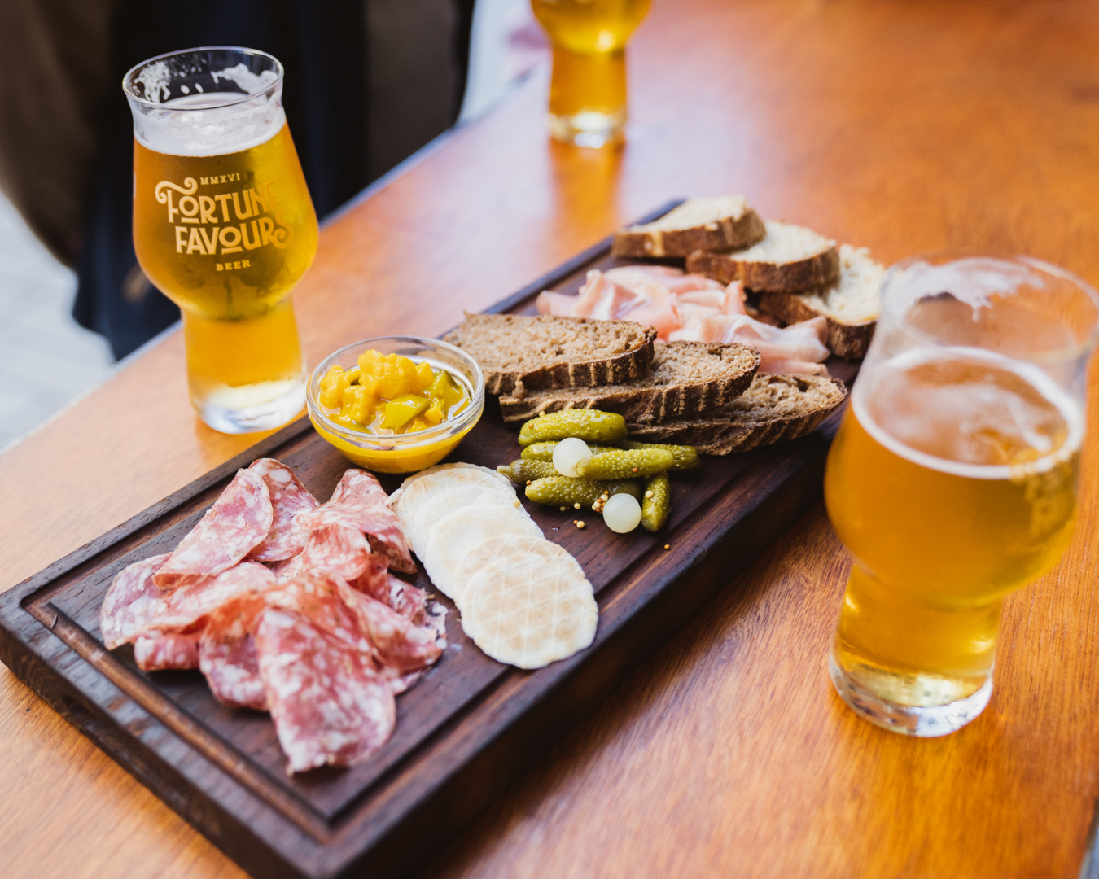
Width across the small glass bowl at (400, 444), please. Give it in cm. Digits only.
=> 6.8
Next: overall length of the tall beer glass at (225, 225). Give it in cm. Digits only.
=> 15.3
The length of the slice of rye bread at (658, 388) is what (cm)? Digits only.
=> 10.4
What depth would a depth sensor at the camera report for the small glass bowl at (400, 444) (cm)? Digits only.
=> 54.4
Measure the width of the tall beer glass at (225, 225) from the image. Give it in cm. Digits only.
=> 7.2
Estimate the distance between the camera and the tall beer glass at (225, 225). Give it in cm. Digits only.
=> 55.7
